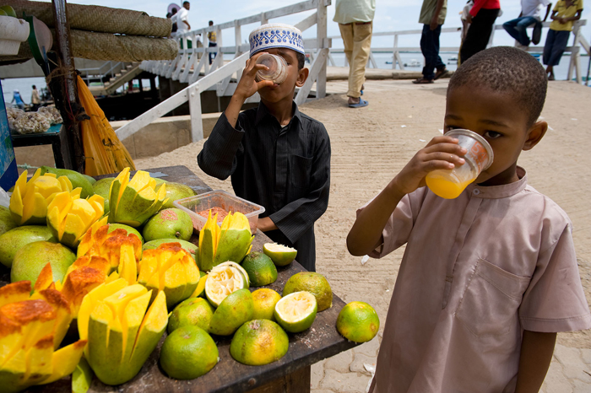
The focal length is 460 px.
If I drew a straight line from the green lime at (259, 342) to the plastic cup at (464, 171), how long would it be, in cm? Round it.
31

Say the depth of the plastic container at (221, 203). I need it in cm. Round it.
90

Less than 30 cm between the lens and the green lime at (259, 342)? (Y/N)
N

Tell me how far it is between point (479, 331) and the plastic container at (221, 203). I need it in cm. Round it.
50

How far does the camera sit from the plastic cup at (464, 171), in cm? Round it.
55

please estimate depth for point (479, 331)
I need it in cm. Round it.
64

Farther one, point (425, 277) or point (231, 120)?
point (231, 120)

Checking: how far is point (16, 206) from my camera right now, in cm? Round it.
70

